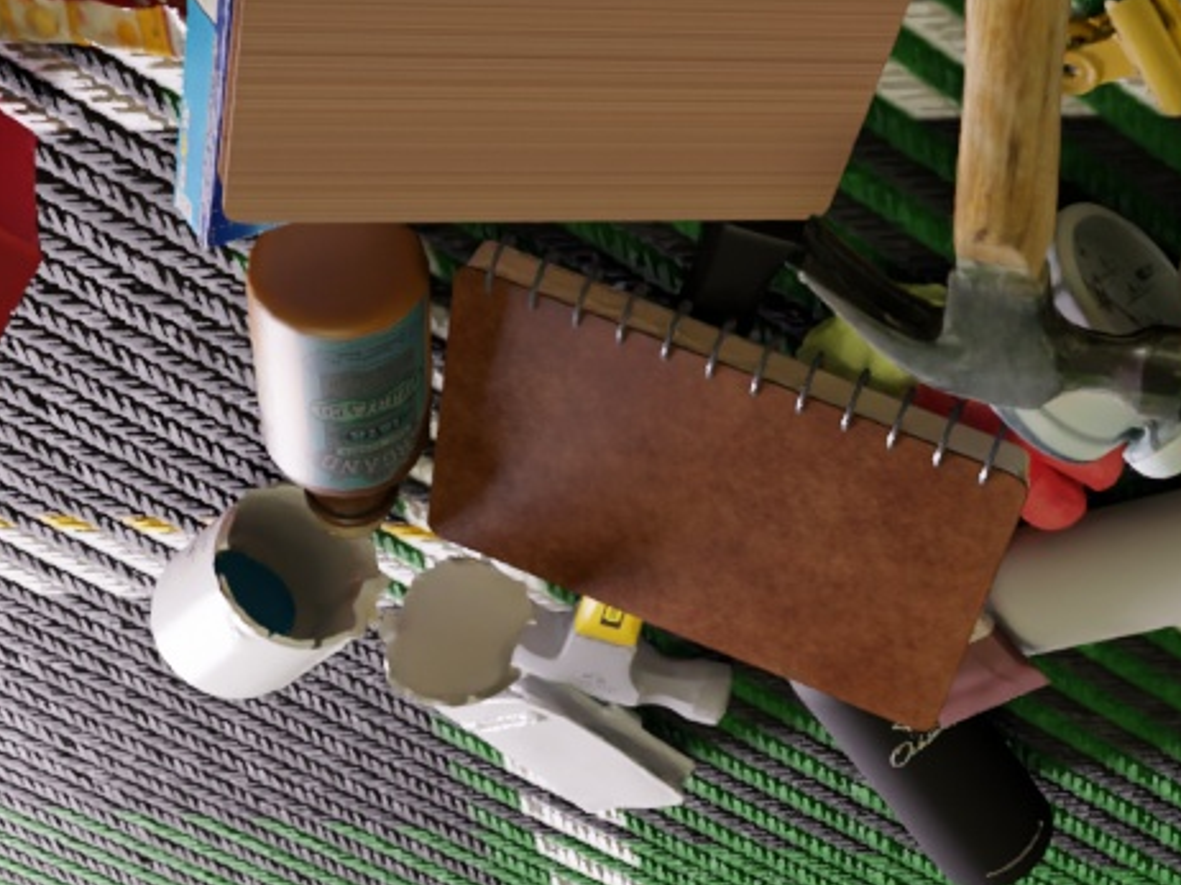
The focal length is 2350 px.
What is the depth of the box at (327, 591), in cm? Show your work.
Endpoints: (152, 593), (531, 607)
Physical size ≈ 16.4 cm
Apparent size = sqrt((531 - 152)^2 + (607 - 593)^2) = 379 px
Depth = focal length * physical size / apparent size = 2350 * 16.4 / 379 = 101.7 cm
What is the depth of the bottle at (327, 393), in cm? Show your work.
Endpoints: (348, 223), (348, 524)
Physical size ≈ 11.8 cm
Apparent size = 524 - 223 = 301 px
Depth = focal length * physical size / apparent size = 2350 * 11.8 / 301 = 92.1 cm
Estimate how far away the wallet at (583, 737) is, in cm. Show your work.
Endpoints: (481, 700), (679, 802)
Physical size ≈ 10.8 cm
Apparent size = sqrt((679 - 481)^2 + (802 - 700)^2) = 223 px
Depth = focal length * physical size / apparent size = 2350 * 10.8 / 223 = 113.8 cm
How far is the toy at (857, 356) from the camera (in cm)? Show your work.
Endpoints: (804, 337), (1114, 486)
Physical size ≈ 13.0 cm
Apparent size = sqrt((1114 - 804)^2 + (486 - 337)^2) = 344 px
Depth = focal length * physical size / apparent size = 2350 * 13.0 / 344 = 88.8 cm
